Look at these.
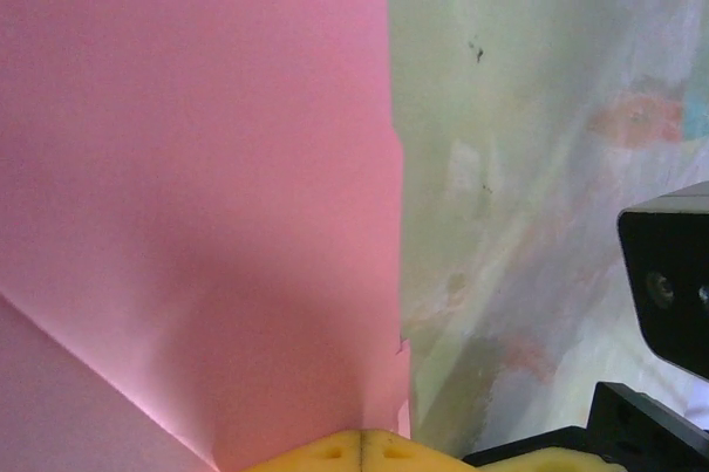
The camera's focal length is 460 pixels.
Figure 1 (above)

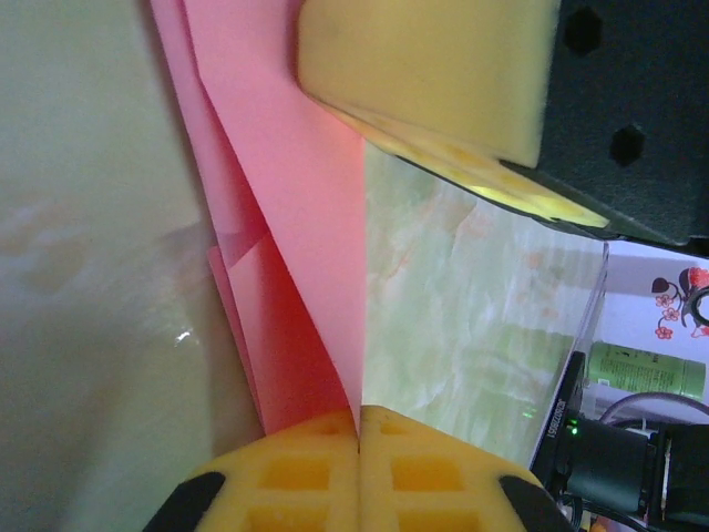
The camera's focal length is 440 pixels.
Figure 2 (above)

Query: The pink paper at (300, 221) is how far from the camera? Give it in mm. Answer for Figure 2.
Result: roughly 74 millimeters
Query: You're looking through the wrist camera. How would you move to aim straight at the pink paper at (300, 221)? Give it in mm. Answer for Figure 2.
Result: left 10 millimeters, up 43 millimeters
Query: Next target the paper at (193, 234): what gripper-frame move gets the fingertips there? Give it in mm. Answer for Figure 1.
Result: left 22 millimeters, up 49 millimeters, back 14 millimeters
